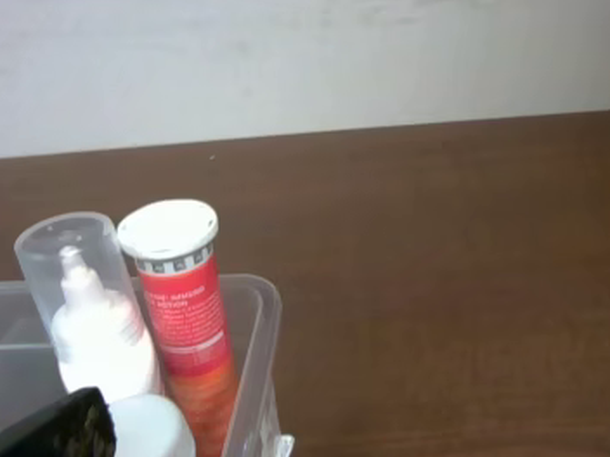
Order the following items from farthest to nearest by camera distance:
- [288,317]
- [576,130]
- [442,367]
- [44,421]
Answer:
[576,130] → [288,317] → [442,367] → [44,421]

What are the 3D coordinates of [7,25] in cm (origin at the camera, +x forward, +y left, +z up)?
(57.3, 28.2, 19.6)

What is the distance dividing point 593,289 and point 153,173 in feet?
1.370

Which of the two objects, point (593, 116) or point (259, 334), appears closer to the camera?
point (259, 334)

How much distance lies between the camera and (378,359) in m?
0.331

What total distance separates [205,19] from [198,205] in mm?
400

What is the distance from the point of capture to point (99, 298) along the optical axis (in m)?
0.199

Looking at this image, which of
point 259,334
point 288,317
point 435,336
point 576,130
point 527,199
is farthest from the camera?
point 576,130

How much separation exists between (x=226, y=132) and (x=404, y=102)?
0.196 m

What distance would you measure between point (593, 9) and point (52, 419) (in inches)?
23.88

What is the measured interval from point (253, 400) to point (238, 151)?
17.03 inches

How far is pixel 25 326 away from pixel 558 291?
304 mm

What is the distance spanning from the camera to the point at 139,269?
0.677 ft

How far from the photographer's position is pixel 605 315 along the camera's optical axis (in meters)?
0.332

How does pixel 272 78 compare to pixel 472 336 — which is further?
pixel 272 78

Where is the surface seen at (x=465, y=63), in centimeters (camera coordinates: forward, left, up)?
(56.9, -16.8, 17.4)

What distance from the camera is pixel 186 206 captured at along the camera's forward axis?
0.217 metres

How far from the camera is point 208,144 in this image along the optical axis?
622 millimetres

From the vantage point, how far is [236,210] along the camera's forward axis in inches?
19.61

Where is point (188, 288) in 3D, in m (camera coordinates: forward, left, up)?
(0.207, 0.040, -0.021)

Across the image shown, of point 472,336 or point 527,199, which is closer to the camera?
point 472,336

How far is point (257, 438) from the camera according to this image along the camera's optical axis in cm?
20.1

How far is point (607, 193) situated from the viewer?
0.447 meters
